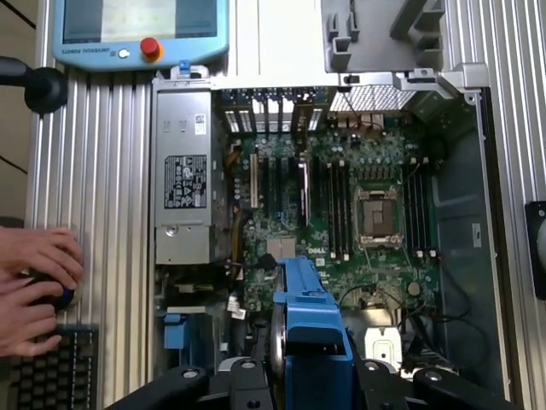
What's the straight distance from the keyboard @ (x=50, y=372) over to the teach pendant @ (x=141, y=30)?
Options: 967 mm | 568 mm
568 mm
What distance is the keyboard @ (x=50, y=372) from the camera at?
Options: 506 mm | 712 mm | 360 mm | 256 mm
506 mm
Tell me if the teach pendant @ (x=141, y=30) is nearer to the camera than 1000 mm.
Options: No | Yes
Yes
